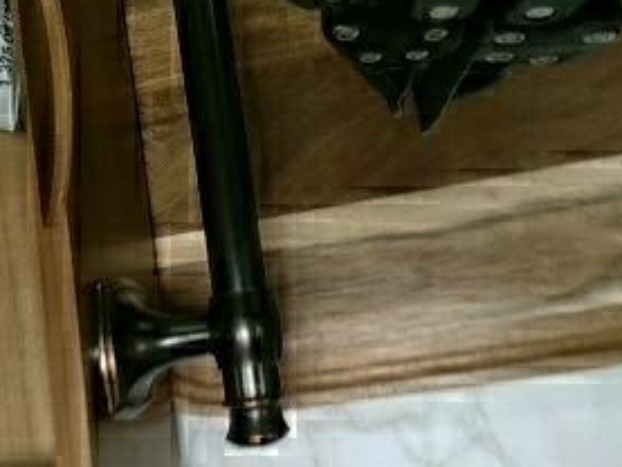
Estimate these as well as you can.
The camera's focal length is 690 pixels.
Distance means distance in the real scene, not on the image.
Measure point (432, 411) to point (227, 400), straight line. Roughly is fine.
11 cm
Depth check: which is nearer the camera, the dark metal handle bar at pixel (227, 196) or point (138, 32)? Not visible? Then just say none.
the dark metal handle bar at pixel (227, 196)
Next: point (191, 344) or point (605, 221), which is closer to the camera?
point (191, 344)
